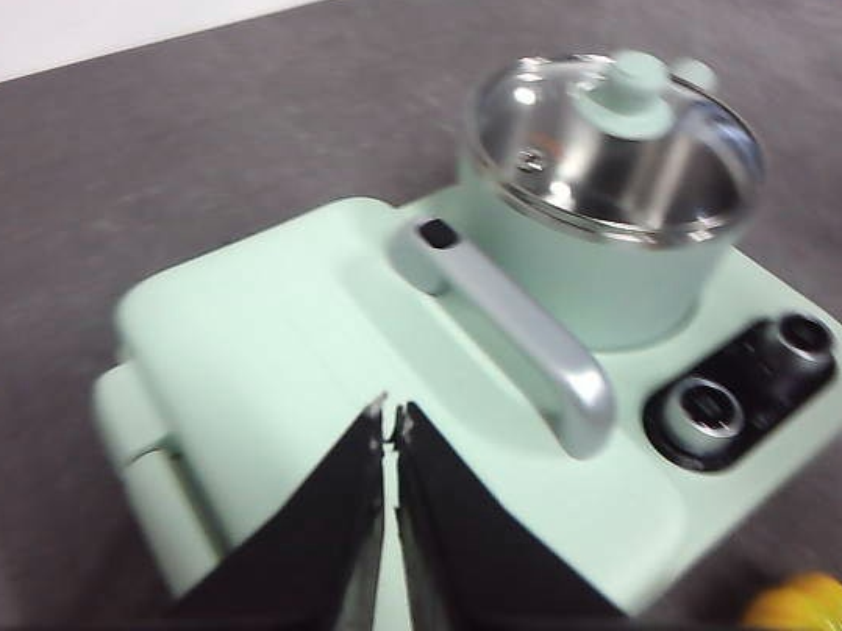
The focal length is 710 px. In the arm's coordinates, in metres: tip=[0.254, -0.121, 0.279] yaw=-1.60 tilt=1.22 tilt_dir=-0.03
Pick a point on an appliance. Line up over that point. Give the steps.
Appliance: pixel (631, 444)
Going straight down, the gripper lands: below the picture
Offset right in the picture ≈ 0.104 m
Offset up in the picture ≈ 0.109 m
Picture right, in the arm's axes = (cos(yaw), sin(yaw)) = (cos(-1.60), sin(-1.60)) = (-0.029, -1.000)
Picture up, in the arm's axes = (-sin(yaw), cos(yaw)) = (1.000, -0.029)
Move = offset right × picture right + offset up × picture up = 0.104 × (-0.029, -1.000) + 0.109 × (1.000, -0.029) = (0.106, -0.107) m
Goal = tip + move = (0.254, -0.121) + (0.106, -0.107) = (0.360, -0.228) m
Length of the move = √(0.106² + (-0.107)²) = 0.151 m
Lined up to begin with (within 0.02 m)? 0.151 ≥ 0.02, so no
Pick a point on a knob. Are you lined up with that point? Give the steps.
Knob: pixel (703, 416)
Going straight down, the gripper lands: below the picture
Offset right in the picture ≈ 0.147 m
Offset up in the picture ≈ 0.134 m
Picture right, in the arm's axes = (cos(yaw), sin(yaw)) = (cos(-1.60), sin(-1.60)) = (-0.029, -1.000)
Picture up, in the arm's axes = (-sin(yaw), cos(yaw)) = (1.000, -0.029)
Move = offset right × picture right + offset up × picture up = 0.147 × (-0.029, -1.000) + 0.134 × (1.000, -0.029) = (0.130, -0.151) m
Goal = tip + move = (0.254, -0.121) + (0.130, -0.151) = (0.384, -0.272) m
Length of the move = √(0.130² + (-0.151)²) = 0.199 m
Lined up (within 0.02 m)? 0.199 ≥ 0.02, so no
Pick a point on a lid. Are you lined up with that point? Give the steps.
Lid: pixel (614, 147)
Going straight down, the gripper lands: below the picture
Offset right in the picture ≈ 0.113 m
Offset up in the picture ≈ 0.236 m
Picture right, in the arm's axes = (cos(yaw), sin(yaw)) = (cos(-1.60), sin(-1.60)) = (-0.029, -1.000)
Picture up, in the arm's axes = (-sin(yaw), cos(yaw)) = (1.000, -0.029)
Move = offset right × picture right + offset up × picture up = 0.113 × (-0.029, -1.000) + 0.236 × (1.000, -0.029) = (0.233, -0.120) m
Goal = tip + move = (0.254, -0.121) + (0.233, -0.120) = (0.487, -0.241) m
Length of the move = √(0.233² + (-0.120)²) = 0.262 m
Lined up (within 0.02 m)? 0.262 ≥ 0.02, so no
